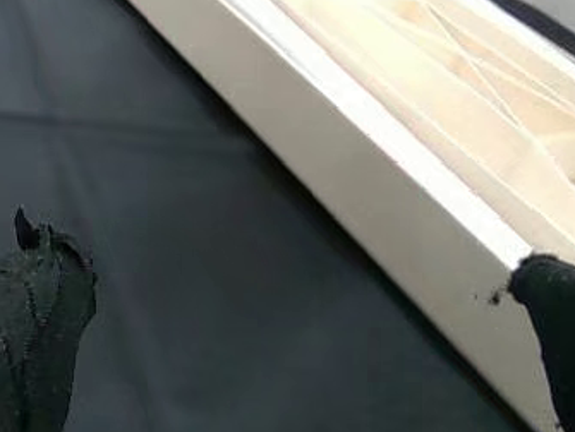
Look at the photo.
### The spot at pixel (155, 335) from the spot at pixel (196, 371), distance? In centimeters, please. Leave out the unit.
1.5

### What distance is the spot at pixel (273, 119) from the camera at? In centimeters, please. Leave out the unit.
28.2

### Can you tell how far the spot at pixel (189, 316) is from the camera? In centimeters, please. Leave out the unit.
20.4

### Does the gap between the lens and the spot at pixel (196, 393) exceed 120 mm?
Yes.

